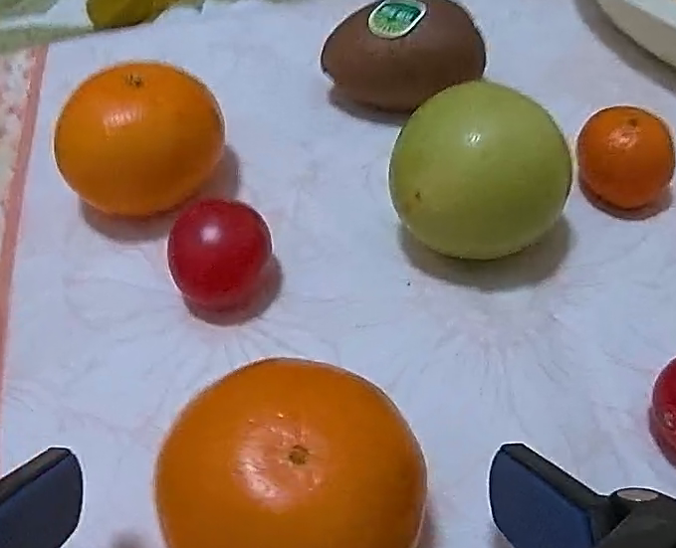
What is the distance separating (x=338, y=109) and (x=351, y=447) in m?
0.175

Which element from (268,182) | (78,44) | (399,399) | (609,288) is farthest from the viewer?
(78,44)

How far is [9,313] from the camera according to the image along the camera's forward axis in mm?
222

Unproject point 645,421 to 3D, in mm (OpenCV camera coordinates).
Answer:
(86, 40, 191)

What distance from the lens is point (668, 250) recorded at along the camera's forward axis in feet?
0.765

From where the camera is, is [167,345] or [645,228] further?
[645,228]

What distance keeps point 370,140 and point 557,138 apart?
0.082m

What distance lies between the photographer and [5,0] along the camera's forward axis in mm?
738

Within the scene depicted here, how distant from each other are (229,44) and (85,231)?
0.411 ft

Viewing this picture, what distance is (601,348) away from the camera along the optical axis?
0.208 metres

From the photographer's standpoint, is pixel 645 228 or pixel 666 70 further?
pixel 666 70

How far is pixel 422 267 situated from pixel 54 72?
0.663 feet

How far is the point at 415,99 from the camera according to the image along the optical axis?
271 mm

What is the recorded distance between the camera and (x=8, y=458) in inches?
7.37

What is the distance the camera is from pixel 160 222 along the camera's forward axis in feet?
0.815

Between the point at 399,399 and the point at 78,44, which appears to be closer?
the point at 399,399

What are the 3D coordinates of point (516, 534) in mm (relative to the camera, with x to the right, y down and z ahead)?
(35, 50, 134)

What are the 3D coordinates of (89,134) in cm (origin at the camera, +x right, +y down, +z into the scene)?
(-7.9, -4.5, 22.5)

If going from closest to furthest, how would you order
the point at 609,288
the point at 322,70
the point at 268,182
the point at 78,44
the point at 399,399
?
the point at 399,399 → the point at 609,288 → the point at 268,182 → the point at 322,70 → the point at 78,44

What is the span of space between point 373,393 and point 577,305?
0.093 metres

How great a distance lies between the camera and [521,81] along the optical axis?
0.300 meters

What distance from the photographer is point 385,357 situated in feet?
0.685

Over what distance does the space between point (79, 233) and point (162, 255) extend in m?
0.035
